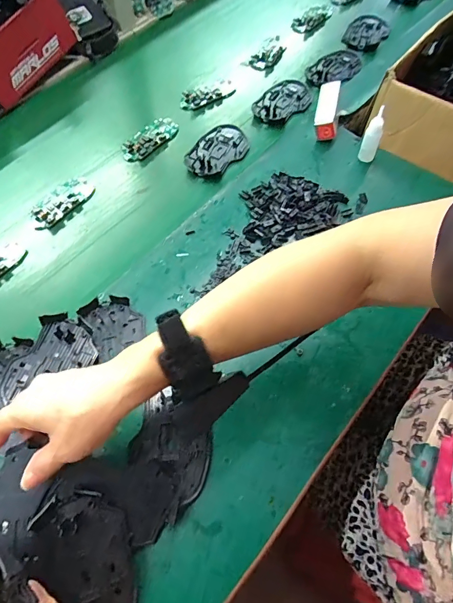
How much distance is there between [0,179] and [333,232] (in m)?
0.50

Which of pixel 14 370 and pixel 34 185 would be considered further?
pixel 34 185

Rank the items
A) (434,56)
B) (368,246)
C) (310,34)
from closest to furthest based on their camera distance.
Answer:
(368,246)
(434,56)
(310,34)

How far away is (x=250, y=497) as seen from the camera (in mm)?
344

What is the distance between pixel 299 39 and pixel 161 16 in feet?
0.94

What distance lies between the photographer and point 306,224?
48.7cm

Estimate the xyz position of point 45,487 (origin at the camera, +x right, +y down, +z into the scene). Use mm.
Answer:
(-153, 158, 325)

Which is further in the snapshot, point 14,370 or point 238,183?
point 238,183

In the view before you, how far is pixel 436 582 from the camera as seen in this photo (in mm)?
347

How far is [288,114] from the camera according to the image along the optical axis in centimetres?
60.8

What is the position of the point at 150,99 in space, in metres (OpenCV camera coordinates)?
(-0.136, -0.362, 0.690)

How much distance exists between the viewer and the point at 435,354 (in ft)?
1.75

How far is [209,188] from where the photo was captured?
536mm

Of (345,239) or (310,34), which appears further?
(310,34)

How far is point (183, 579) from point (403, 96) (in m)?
0.61

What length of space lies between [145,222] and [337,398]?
0.32 m

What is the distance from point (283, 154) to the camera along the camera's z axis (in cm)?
55.3

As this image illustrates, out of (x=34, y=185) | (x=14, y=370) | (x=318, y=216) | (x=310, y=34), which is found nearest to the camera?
(x=14, y=370)

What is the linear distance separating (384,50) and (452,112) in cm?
31.8

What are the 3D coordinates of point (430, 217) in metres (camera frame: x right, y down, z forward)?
(0.147, -0.061, 0.277)

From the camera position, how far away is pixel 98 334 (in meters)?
0.42

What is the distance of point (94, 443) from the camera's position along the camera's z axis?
28.6 centimetres

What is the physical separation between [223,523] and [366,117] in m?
0.59
